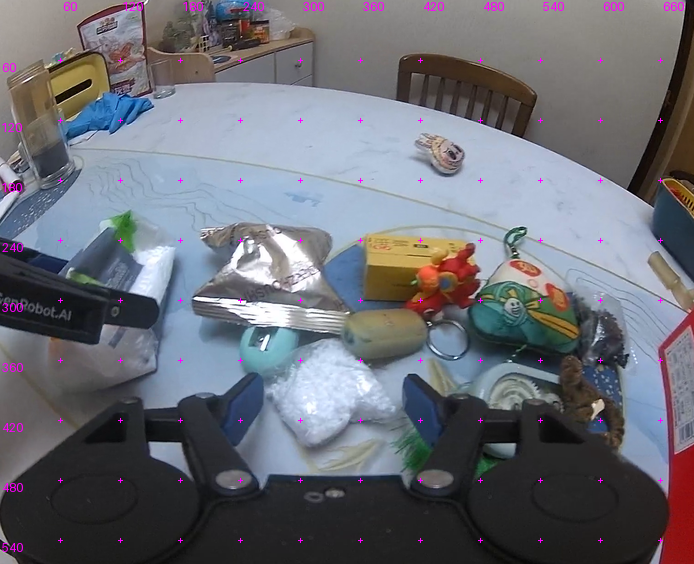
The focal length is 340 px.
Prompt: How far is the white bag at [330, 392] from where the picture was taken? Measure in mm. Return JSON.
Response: {"value_mm": 160}

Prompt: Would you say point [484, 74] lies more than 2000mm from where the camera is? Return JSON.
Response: {"value": false}

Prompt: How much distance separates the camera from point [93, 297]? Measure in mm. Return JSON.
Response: {"value_mm": 117}

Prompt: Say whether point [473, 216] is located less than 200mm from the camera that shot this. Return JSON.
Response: {"value": false}

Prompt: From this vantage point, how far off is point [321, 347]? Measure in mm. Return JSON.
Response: {"value_mm": 180}

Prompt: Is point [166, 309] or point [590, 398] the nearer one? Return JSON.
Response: {"value": "point [590, 398]"}

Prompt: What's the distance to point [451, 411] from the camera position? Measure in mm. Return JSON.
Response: {"value_mm": 92}

